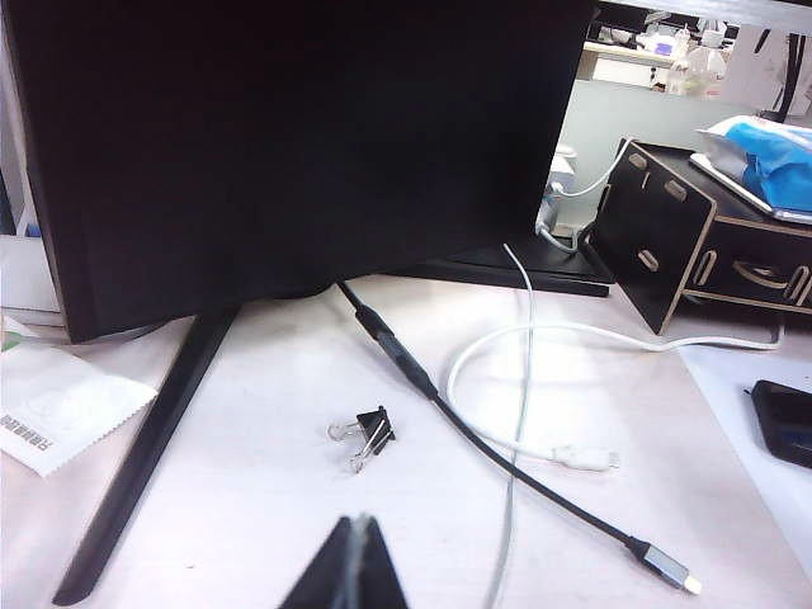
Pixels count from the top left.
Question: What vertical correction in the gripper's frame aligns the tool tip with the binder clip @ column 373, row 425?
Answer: The gripper should go 0.132 meters down.

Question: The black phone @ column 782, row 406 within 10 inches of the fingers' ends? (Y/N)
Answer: N

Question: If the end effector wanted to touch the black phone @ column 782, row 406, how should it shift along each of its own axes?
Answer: It's 0.264 meters right, 0.181 meters down and 0.261 meters forward.

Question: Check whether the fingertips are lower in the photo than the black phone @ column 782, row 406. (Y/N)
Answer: Y.

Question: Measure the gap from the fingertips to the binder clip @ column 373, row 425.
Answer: My estimate: 0.224 meters.

